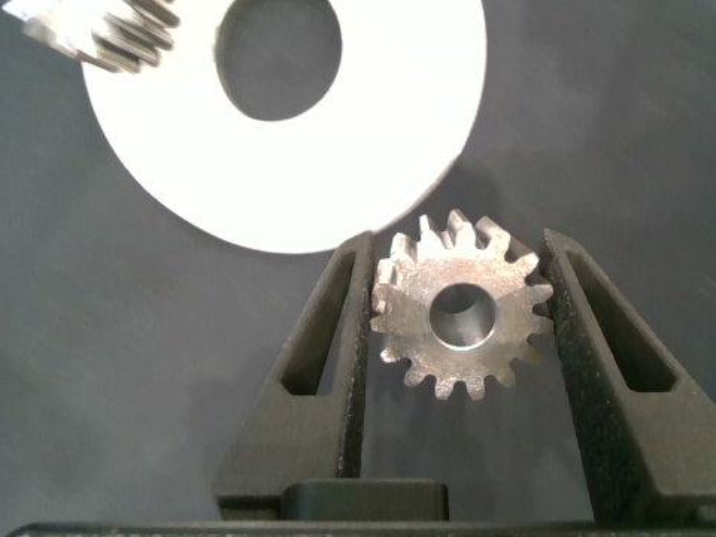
[request] What is the depth value of pixel (193, 272)?
A. 19.7 cm B. 28.9 cm
[reply] A
[request] Not the pixel distance, the real one: how far is the smaller gear at (458, 322) from pixel (237, 158)?
A. 11.2 cm B. 16.0 cm
[reply] A
[request] Which has the larger distance to the camera, the smaller gear at (458, 322) or pixel (619, 321)?
A. the smaller gear at (458, 322) B. pixel (619, 321)
[reply] A
[request] Quick one: depth of pixel (364, 257)?
A. 16.1 cm B. 10.5 cm C. 6.9 cm D. 24.5 cm
[reply] B
[request] How far into the scene is pixel (467, 291), counting from the camera?
A. 34.6 cm B. 11.5 cm C. 19.9 cm
[reply] B
[request] Camera distance of pixel (237, 158)?
A. 28.2 cm B. 18.4 cm C. 43.2 cm
[reply] B
[request] the camera and pixel (21, 115) more than 47 cm apart?
A. No B. Yes
[reply] A
[request] In three-dimensional space, how far apart are pixel (21, 115) and pixel (269, 273)?
A. 2.1 cm B. 6.5 cm C. 3.7 cm D. 11.3 cm
[reply] D
